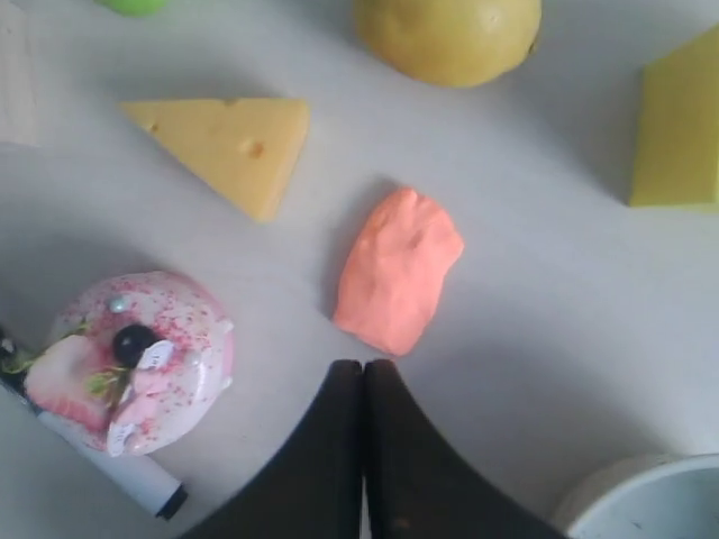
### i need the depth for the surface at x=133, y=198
About 261 mm

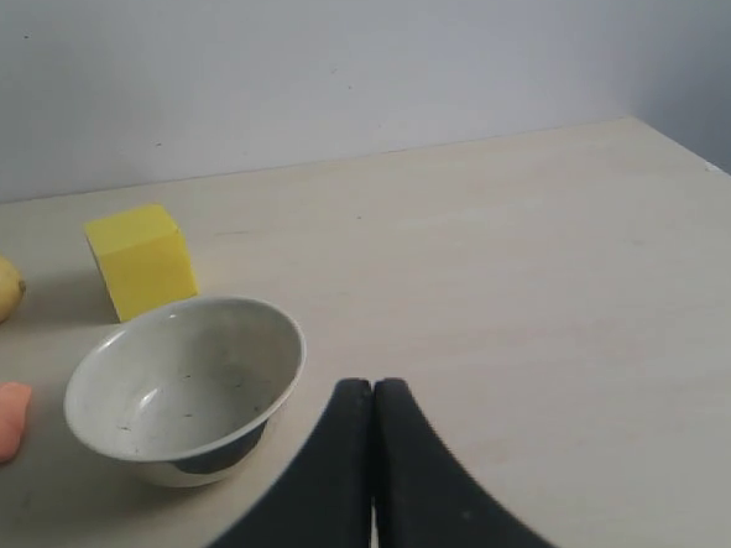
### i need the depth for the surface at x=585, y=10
About 609 mm

